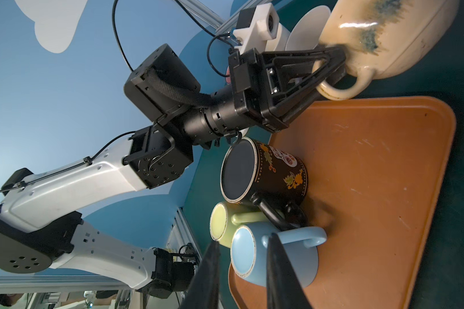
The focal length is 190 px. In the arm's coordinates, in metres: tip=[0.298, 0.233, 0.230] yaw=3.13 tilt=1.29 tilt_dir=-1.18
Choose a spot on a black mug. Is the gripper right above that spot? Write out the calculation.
Black mug: pixel (263, 175)
Spot straight below the gripper: (404, 273)
Error right in the image ≈ -0.091 m
Error up in the image ≈ 0.113 m
Image right, in the arm's axes = (cos(yaw), sin(yaw)) = (cos(3.13), sin(3.13)) = (-1.000, 0.012)
Image up, in the arm's axes = (-sin(yaw), cos(yaw)) = (-0.012, -1.000)
Move = error right · image right + error up · image up = -0.091 · (-1.000, 0.012) + 0.113 · (-0.012, -1.000) = (0.090, -0.114) m
Target = tip + move = (0.298, 0.233) + (0.090, -0.114) = (0.388, 0.119) m
Length of the move = √(0.090² + (-0.114)²) = 0.145 m
Lined up (within 0.02 m)? 0.145 ≥ 0.02, so no
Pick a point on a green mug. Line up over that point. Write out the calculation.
Green mug: pixel (230, 215)
Spot straight below the gripper: (404, 273)
Error right in the image ≈ -0.174 m
Error up in the image ≈ 0.079 m
Image right, in the arm's axes = (cos(yaw), sin(yaw)) = (cos(3.13), sin(3.13)) = (-1.000, 0.012)
Image up, in the arm's axes = (-sin(yaw), cos(yaw)) = (-0.012, -1.000)
Move = error right · image right + error up · image up = -0.174 · (-1.000, 0.012) + 0.079 · (-0.012, -1.000) = (0.173, -0.081) m
Target = tip + move = (0.298, 0.233) + (0.173, -0.081) = (0.471, 0.152) m
Length of the move = √(0.173² + (-0.081)²) = 0.191 m
Lined up to begin with (within 0.02 m)? 0.191 ≥ 0.02, so no
